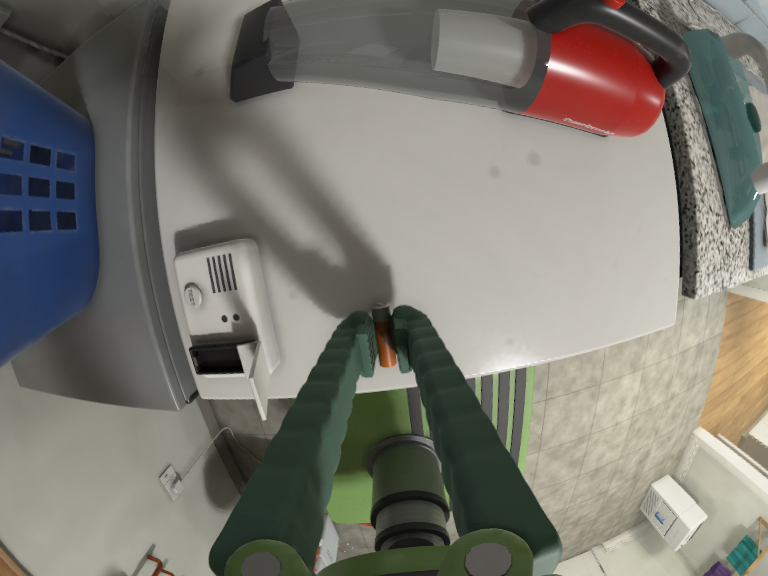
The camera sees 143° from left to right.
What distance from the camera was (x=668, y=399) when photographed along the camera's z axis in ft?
4.119

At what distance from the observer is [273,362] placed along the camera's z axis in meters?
0.252

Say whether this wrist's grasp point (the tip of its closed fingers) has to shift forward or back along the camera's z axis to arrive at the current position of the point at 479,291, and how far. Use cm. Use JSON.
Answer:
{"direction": "forward", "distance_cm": 3.4}

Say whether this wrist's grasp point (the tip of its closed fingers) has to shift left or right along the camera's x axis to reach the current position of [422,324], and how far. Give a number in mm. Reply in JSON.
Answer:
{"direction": "right", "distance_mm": 25}

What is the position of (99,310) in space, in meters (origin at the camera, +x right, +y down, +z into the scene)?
(-0.361, 0.029, 0.271)

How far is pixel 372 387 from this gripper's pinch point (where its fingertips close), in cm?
7.8

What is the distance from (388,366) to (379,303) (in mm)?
49

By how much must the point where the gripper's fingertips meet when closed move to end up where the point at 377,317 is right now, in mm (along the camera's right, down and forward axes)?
(-5, -15, -8)

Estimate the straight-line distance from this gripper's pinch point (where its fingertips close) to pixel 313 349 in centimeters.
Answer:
8.1

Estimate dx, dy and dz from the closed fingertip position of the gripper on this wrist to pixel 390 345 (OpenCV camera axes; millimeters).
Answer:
(5, 7, -3)

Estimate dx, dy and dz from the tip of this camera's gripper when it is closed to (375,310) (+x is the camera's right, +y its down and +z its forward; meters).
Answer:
(-0.006, -0.020, -0.008)

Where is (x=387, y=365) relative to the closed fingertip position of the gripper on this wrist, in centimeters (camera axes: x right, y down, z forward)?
(0.3, 2.3, -0.1)

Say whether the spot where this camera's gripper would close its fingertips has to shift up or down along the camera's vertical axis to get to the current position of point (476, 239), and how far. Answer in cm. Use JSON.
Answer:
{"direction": "up", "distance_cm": 7.8}

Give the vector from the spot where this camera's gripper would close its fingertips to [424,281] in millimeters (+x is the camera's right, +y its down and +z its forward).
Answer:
(35, -42, 32)

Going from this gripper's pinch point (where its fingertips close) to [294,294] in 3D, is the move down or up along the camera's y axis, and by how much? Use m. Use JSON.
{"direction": "up", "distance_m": 0.031}

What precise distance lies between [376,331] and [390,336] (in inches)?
0.44

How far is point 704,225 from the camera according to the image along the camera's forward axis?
23.8 centimetres

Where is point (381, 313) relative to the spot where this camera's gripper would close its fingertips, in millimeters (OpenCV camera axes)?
(-2, -18, -9)

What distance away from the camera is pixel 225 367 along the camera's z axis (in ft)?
0.787
